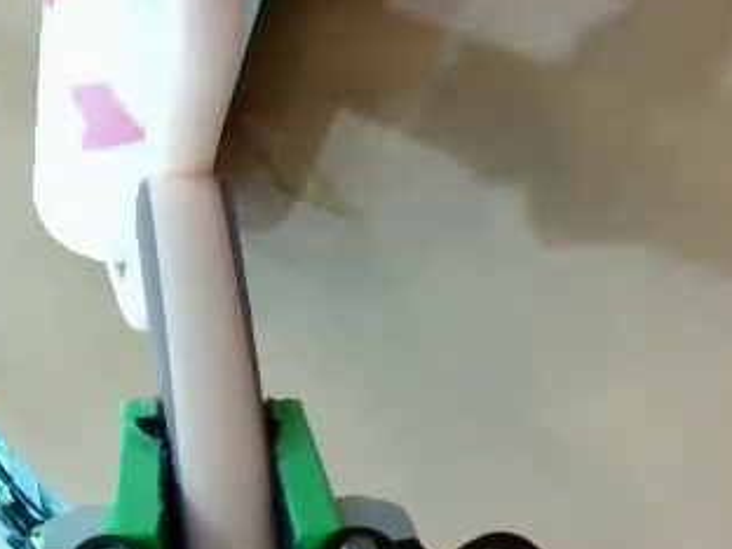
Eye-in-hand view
Q1. Please tell me the depth of point (719, 29) as seen from the camera. Report lengths in centimeters.
A1. 13.4

Q2. Taking point (674, 106) as the reference, how far behind it is point (376, 407) in depth (centimeters)?
A2. 10.1

Q3. Point (125, 533) vs point (613, 418), which is nearer the lens?
A3. point (125, 533)

